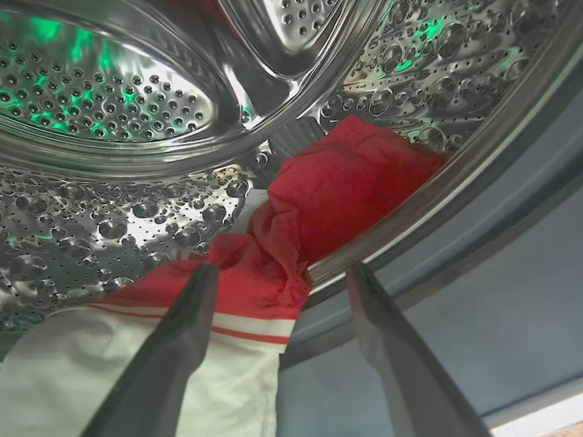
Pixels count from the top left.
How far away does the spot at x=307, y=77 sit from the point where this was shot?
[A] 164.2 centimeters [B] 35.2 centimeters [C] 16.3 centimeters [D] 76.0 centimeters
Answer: B
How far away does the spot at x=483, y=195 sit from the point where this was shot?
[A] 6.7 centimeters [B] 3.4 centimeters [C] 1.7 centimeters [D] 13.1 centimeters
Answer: D
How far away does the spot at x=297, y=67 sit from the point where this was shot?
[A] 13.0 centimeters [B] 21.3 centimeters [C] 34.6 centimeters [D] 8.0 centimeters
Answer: C
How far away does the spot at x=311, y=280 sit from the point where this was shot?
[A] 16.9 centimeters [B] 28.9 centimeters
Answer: A
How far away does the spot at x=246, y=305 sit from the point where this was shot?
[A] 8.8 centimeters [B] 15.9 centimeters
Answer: B
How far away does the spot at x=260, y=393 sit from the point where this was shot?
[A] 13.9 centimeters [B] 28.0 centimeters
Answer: A
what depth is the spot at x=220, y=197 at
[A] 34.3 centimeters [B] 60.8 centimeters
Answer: A
